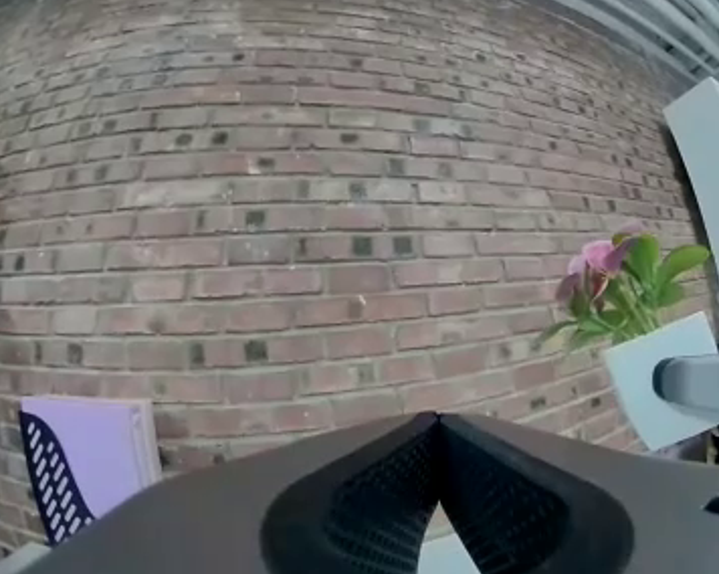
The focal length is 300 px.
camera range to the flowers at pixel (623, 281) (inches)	5.6
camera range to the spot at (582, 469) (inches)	2.1
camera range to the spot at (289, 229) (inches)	22.8
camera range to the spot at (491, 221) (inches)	24.5
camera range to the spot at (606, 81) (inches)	31.3
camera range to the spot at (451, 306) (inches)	22.9
